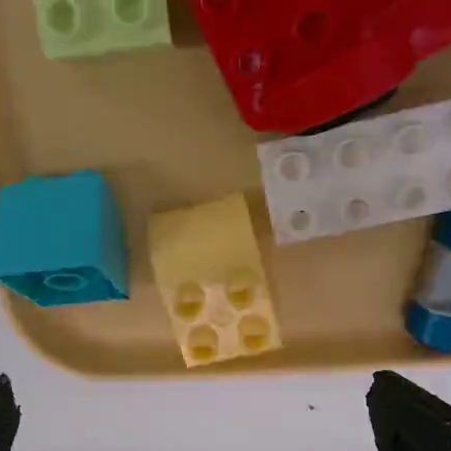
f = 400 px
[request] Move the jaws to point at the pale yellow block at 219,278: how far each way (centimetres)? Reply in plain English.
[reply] The lateral and vertical move bringing the gripper in line with the pale yellow block at 219,278 is 0.8 cm to the right and 1.2 cm up.
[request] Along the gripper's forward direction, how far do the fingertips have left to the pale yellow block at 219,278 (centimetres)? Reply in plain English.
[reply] The remaining forward travel before the fingers are even with the pale yellow block at 219,278 is 3.4 cm.
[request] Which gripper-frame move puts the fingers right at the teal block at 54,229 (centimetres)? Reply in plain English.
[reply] In gripper coordinates, the offset from the fingertips to the teal block at 54,229 is 4.0 cm to the left, 2.8 cm up and 3.6 cm forward.
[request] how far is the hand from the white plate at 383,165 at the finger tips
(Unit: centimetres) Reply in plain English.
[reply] The gap between the jaw tips and the white plate at 383,165 is about 7.9 cm.
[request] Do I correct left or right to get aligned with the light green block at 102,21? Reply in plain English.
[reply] In the photo, the light green block at 102,21 is found to the left of the gripper.
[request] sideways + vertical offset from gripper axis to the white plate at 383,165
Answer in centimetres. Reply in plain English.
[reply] The alignment correction needed for the white plate at 383,165 in the end effector's frame is 5.2 cm to the right and 4.6 cm up.
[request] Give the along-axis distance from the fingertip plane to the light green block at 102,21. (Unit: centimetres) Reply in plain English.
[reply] Counting only the direction the gripper points, the light green block at 102,21 is ahead of the jaw tips by 3.9 cm.
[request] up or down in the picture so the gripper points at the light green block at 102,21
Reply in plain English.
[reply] In the camera picture, the vertical way to aim at the light green block at 102,21 is up.
